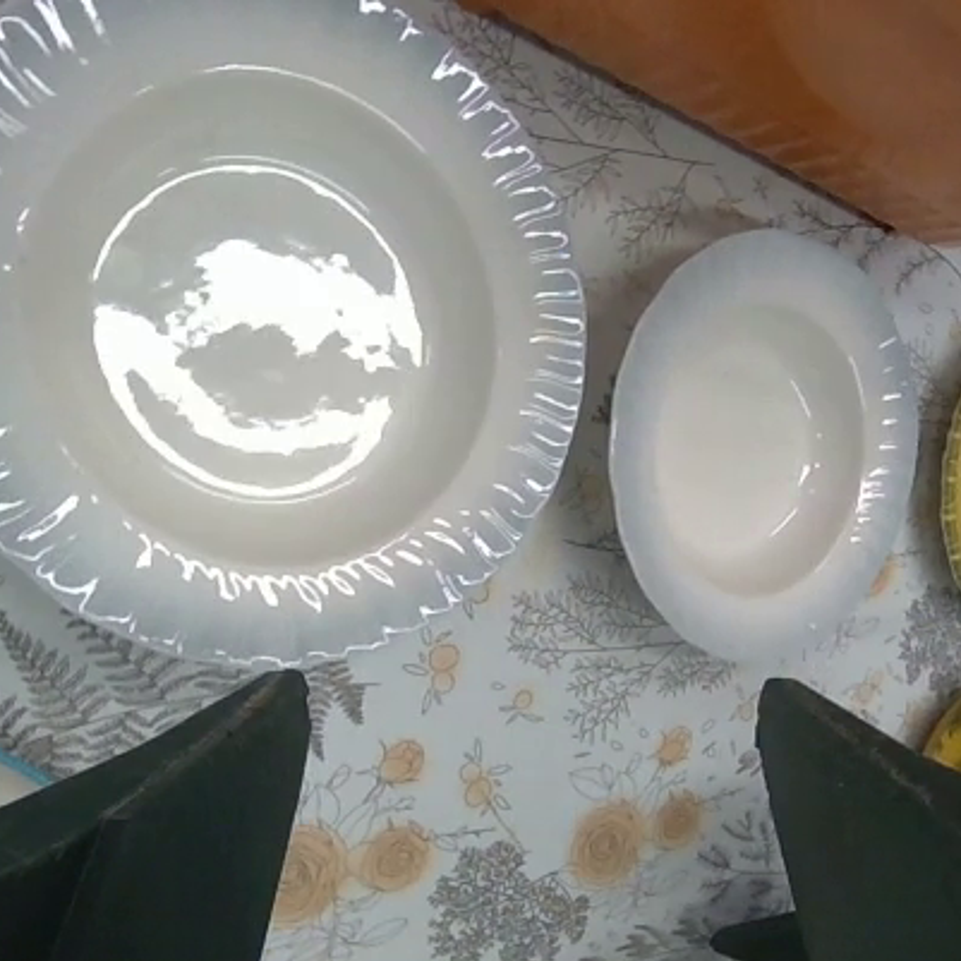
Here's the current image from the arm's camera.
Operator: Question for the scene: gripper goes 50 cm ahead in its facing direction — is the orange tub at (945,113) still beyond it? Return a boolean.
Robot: false
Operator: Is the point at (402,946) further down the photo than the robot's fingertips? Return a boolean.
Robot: true
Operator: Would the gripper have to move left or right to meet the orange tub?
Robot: right
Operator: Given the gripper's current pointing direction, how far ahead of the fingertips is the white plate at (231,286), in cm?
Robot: 18.1
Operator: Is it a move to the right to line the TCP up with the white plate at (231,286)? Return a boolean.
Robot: false
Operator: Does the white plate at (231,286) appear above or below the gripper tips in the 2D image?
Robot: above
